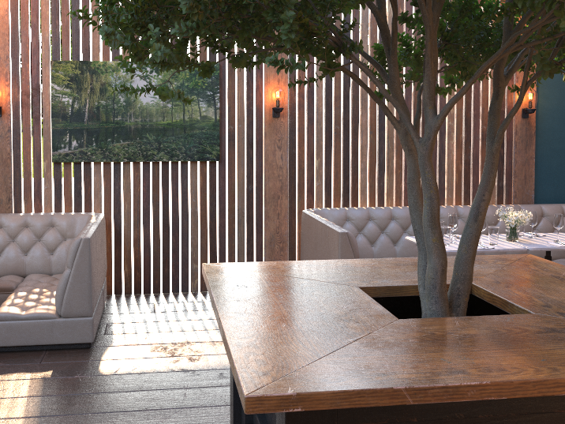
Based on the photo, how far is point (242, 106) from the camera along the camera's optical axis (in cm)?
708

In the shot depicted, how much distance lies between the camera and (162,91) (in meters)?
3.18

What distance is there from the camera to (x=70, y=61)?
6.67 m

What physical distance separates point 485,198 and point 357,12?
4.85 metres

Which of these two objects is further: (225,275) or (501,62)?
(225,275)

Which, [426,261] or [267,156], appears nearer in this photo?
[426,261]

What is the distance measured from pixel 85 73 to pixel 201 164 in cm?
145

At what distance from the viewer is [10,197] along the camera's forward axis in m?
6.78

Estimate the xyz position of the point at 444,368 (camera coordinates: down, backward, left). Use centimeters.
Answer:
(44, -202, -46)

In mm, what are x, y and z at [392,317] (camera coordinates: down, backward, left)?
(375, -2556, -395)

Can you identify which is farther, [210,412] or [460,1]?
[210,412]

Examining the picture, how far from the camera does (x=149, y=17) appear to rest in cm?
254

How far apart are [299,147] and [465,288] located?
458 cm

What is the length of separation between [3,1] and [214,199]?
2.82 metres

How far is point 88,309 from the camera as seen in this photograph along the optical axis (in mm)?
5322

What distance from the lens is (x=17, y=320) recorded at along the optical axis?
206 inches

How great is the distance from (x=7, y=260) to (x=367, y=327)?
502cm

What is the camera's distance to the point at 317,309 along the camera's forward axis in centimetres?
266

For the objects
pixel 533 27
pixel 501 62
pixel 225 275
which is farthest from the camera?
pixel 225 275

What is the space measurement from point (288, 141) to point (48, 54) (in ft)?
8.36

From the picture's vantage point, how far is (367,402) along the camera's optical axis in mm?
1863

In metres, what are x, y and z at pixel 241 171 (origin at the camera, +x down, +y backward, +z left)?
(-0.42, -7.16, 0.42)

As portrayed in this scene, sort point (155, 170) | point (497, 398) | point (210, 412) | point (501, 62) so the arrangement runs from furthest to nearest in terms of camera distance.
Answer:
point (155, 170)
point (210, 412)
point (501, 62)
point (497, 398)
